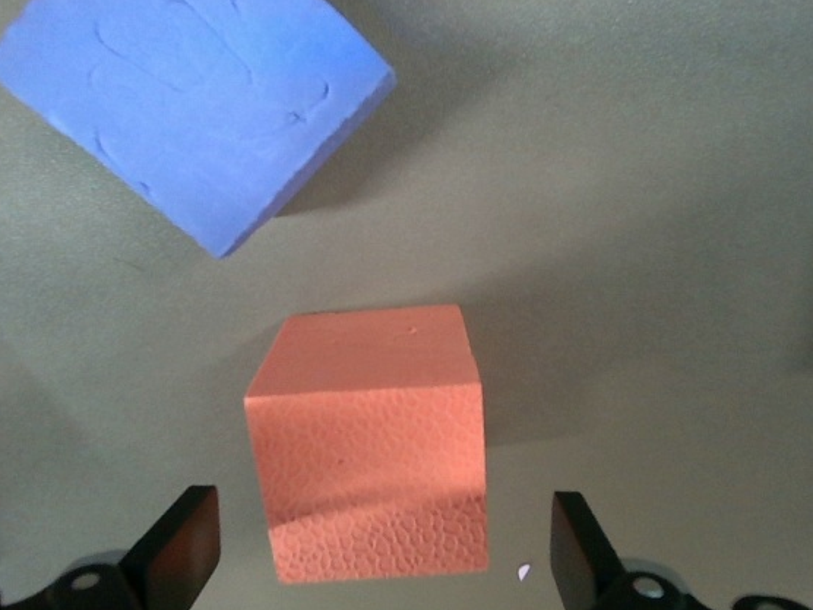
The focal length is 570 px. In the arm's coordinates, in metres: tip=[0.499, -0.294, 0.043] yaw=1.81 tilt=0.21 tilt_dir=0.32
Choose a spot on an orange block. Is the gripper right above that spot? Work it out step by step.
Orange block: at (363, 401)
Spot straight below the gripper: (385, 519)
Error right in the image ≈ -0.004 m
Error up in the image ≈ 0.043 m
Image right, in the arm's axes = (cos(yaw), sin(yaw)) = (cos(1.81), sin(1.81)) = (-0.237, 0.972)
Image up, in the arm's axes = (-sin(yaw), cos(yaw)) = (-0.972, -0.237)
Move = error right · image right + error up · image up = -0.004 · (-0.237, 0.972) + 0.043 · (-0.972, -0.237) = (-0.041, -0.014) m
Target = tip + move = (0.499, -0.294) + (-0.041, -0.014) = (0.458, -0.308) m
Distance to move = √((-0.041)² + (-0.014)²) = 0.043 m
Lined up (within 0.02 m)? 0.043 ≥ 0.02, so no
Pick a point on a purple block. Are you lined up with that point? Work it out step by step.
Purple block: at (198, 68)
Spot straight below the gripper: (385, 519)
Error right in the image ≈ -0.033 m
Error up in the image ≈ 0.120 m
Image right, in the arm's axes = (cos(yaw), sin(yaw)) = (cos(1.81), sin(1.81)) = (-0.237, 0.972)
Image up, in the arm's axes = (-sin(yaw), cos(yaw)) = (-0.972, -0.237)
Move = error right · image right + error up · image up = -0.033 · (-0.237, 0.972) + 0.120 · (-0.972, -0.237) = (-0.109, -0.061) m
Target = tip + move = (0.499, -0.294) + (-0.109, -0.061) = (0.390, -0.355) m
Distance to move = √((-0.109)² + (-0.061)²) = 0.125 m
Lined up (within 0.02 m)? 0.125 ≥ 0.02, so no
